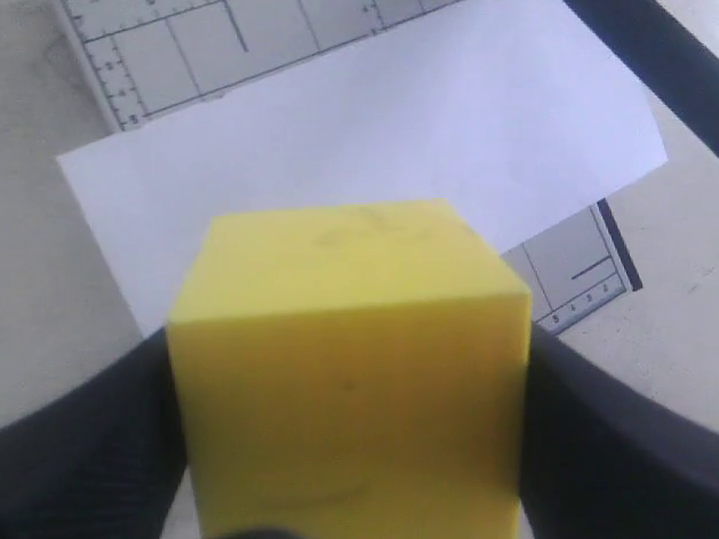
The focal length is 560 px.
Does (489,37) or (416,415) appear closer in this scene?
(416,415)

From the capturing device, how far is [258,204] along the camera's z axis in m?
0.214

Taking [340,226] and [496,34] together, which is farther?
[496,34]

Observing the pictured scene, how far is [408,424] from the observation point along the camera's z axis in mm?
103

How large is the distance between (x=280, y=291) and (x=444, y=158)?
15.5 centimetres

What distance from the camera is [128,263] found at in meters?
0.200

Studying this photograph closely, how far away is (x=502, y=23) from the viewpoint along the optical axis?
251 millimetres

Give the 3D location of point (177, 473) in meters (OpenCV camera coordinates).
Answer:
(-0.034, 0.038, 0.108)

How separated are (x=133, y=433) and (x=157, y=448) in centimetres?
1.2

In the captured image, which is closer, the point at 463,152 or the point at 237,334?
the point at 237,334

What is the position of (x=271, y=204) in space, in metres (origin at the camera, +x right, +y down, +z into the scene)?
(-0.034, -0.025, 0.215)

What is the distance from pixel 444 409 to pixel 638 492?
38 millimetres

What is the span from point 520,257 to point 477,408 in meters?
0.155

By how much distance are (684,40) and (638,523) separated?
192 mm

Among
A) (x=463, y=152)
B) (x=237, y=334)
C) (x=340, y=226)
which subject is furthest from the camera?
(x=463, y=152)

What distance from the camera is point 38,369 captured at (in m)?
0.218

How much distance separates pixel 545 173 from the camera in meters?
0.254

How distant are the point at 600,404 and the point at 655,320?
25.7 cm

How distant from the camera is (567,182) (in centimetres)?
25.7

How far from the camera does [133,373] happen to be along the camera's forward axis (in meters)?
0.093

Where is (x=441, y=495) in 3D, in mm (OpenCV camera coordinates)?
(15, 42, 108)

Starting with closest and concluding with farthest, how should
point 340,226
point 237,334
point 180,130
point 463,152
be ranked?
point 237,334 < point 340,226 < point 180,130 < point 463,152

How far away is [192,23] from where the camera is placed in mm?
209
